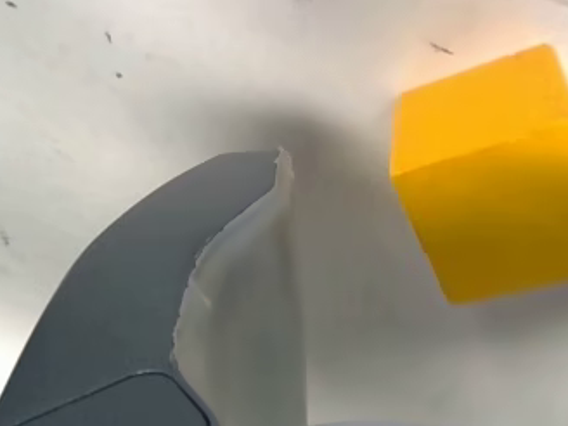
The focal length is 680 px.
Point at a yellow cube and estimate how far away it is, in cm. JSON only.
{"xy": [497, 184], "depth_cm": 14.2}
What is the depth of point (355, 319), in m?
0.227
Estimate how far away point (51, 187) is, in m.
0.217
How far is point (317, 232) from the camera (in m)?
0.209
